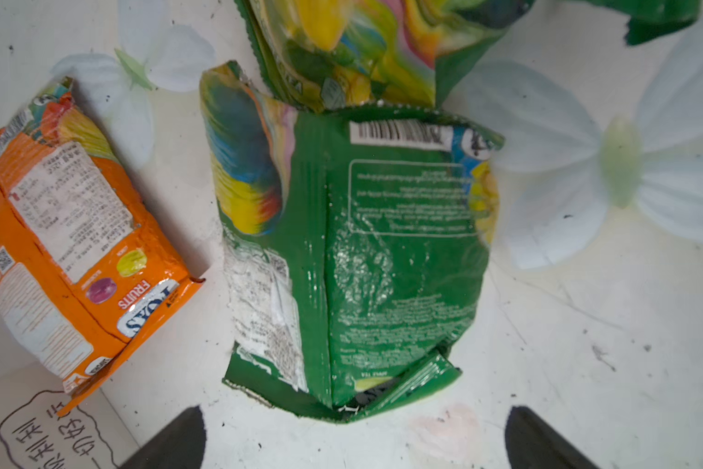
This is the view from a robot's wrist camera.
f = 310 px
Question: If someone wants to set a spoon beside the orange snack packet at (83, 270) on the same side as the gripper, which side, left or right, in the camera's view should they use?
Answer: right

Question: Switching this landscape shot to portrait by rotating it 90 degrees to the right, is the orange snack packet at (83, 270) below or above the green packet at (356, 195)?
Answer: above

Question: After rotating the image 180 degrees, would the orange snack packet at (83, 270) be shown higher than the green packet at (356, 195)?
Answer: yes

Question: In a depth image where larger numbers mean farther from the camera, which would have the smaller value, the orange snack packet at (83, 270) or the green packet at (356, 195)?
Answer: the green packet

